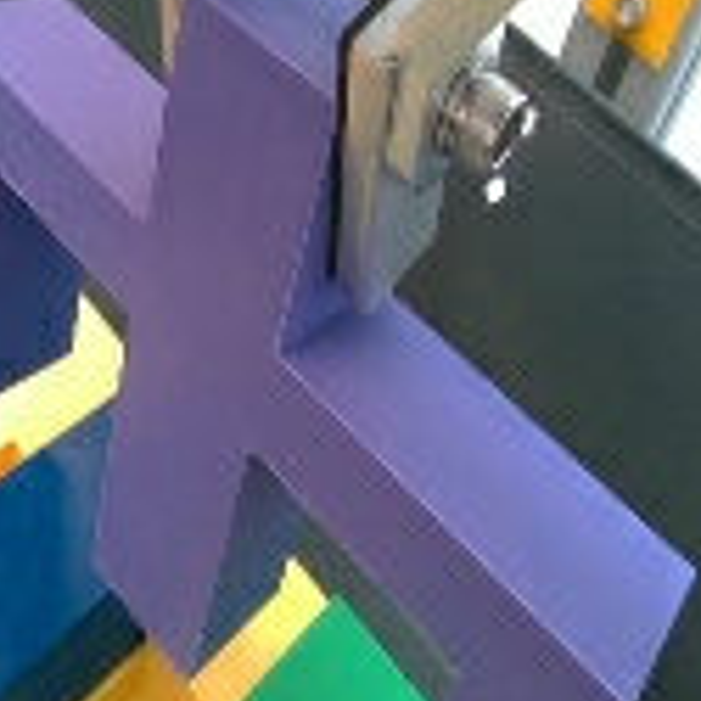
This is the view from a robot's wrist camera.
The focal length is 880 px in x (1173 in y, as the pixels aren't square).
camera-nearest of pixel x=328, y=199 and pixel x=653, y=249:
pixel x=328, y=199
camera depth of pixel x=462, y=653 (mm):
132
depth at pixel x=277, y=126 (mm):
124
